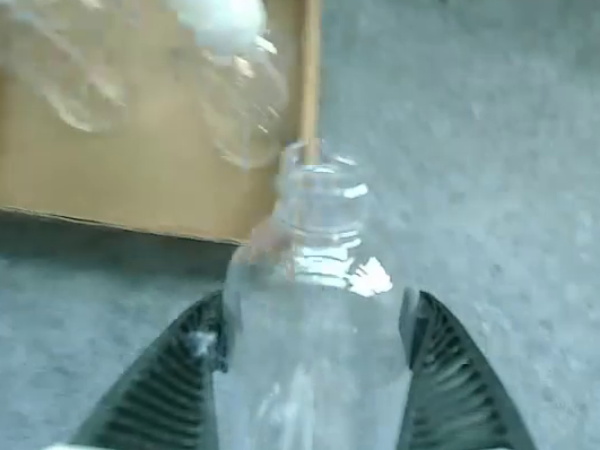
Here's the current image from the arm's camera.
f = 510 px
What is the depth value of the spot at 584,94?
288 millimetres
depth of the spot at 349,132
271 millimetres
Along the viewing direction, how far away is the spot at 504,78?
283 millimetres
How much distance separates the camera from the spot at 185,175?
261 millimetres
What is the depth value of the spot at 36,282?
251 millimetres
At what distance from the camera does the spot at 128,249 appear?
256 millimetres
In this picture, how far from the camera is the spot at 466,424?
85 millimetres
Based on this photo, what's the distance between the spot at 349,132 and the spot at 36,282?
170 millimetres
